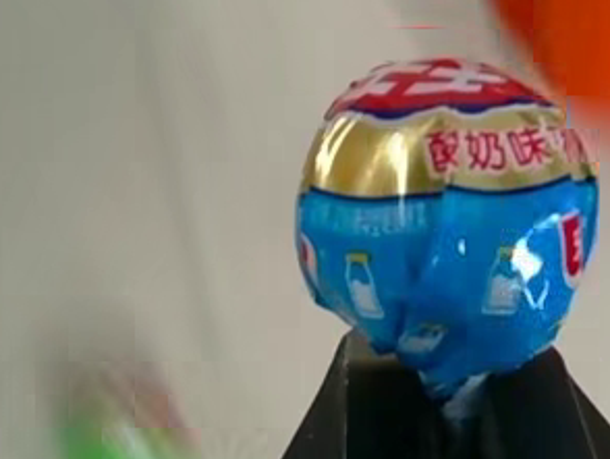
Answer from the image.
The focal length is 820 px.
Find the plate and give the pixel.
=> no plate in view
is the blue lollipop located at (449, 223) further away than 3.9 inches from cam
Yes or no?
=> no
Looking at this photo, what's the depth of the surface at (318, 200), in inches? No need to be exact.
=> 3
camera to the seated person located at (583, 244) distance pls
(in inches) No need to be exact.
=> not in the image
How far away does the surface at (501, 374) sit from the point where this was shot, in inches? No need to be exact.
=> 3
